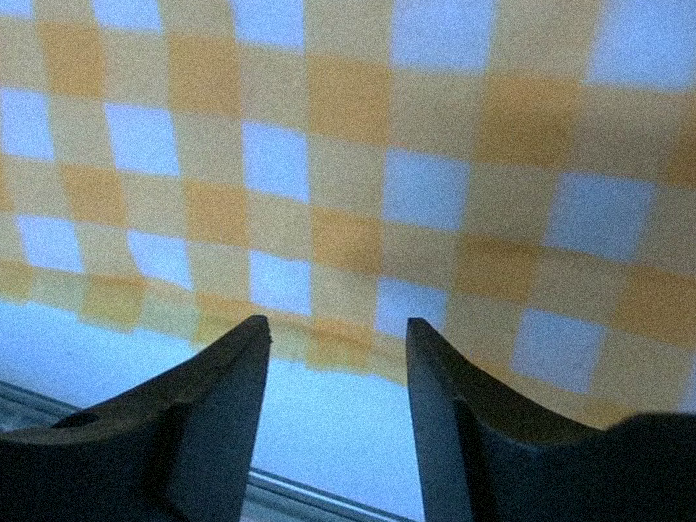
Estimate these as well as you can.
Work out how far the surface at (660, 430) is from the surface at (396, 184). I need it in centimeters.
around 14.2 cm
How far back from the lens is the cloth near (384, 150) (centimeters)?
around 16.6 cm
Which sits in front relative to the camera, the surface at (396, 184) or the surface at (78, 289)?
the surface at (396, 184)
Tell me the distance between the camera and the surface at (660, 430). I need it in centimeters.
around 3.3 cm
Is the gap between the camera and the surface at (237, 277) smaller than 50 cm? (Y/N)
Y
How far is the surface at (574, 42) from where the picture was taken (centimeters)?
around 13.5 cm
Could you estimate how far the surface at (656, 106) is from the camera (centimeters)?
around 13.5 cm
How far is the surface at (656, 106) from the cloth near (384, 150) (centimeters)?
around 7.8 cm
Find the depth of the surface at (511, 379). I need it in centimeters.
around 19.3 cm
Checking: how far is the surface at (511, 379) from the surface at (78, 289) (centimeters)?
around 20.9 cm
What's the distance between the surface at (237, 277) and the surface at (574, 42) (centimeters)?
around 14.7 cm
